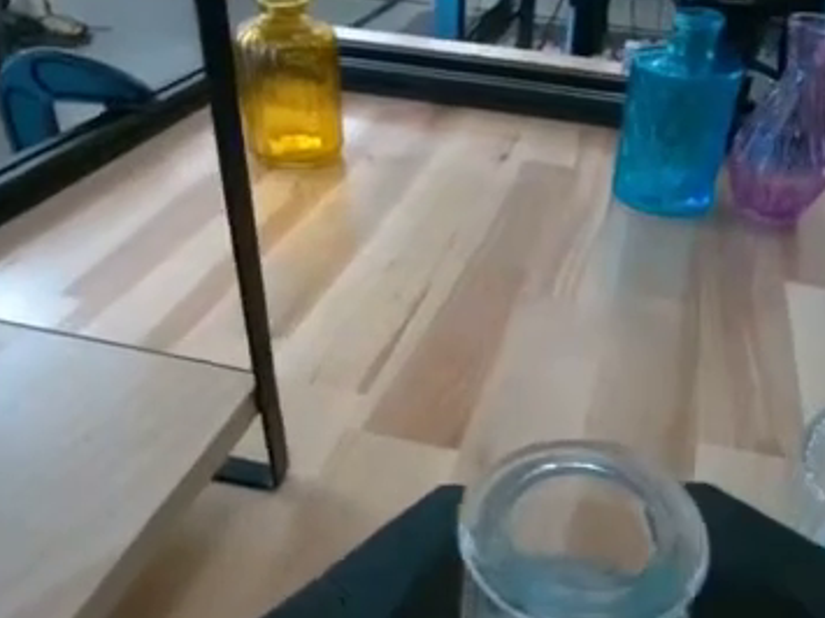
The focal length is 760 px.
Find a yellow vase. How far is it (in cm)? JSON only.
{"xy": [284, 42], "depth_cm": 44.7}
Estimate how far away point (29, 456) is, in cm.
20.6
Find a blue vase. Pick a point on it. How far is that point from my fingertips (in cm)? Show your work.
Where the fingertips would meet: at (583, 521), depth ≈ 11.0 cm
Blue vase: at (682, 77), depth ≈ 41.9 cm
Forward = object depth − fingertip depth = 41.9 − 11.0 = 30.9 cm
Right of the fingertips ≈ 8.4 cm
Down from the fingertips ≈ -19.3 cm
Distance = √(forward² + right² + down²) = √(30.9² + 8.4² + (-19.3)²) = 37.4 cm
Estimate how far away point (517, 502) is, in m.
0.097
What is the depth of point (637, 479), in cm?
10.0
